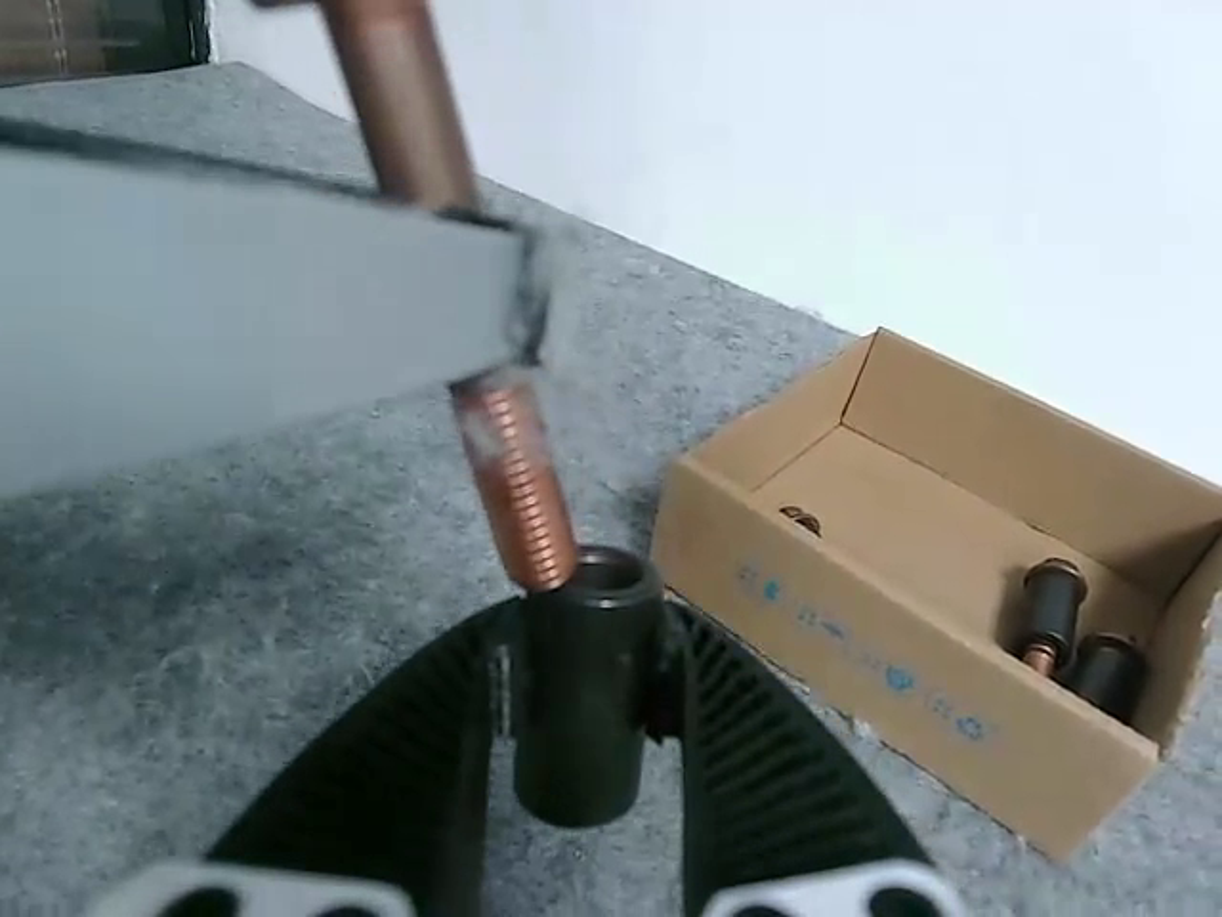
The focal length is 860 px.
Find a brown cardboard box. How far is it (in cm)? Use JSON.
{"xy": [944, 482], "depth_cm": 37.3}
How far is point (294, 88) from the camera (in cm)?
63.0
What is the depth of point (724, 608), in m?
0.282
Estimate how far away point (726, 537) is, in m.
0.269
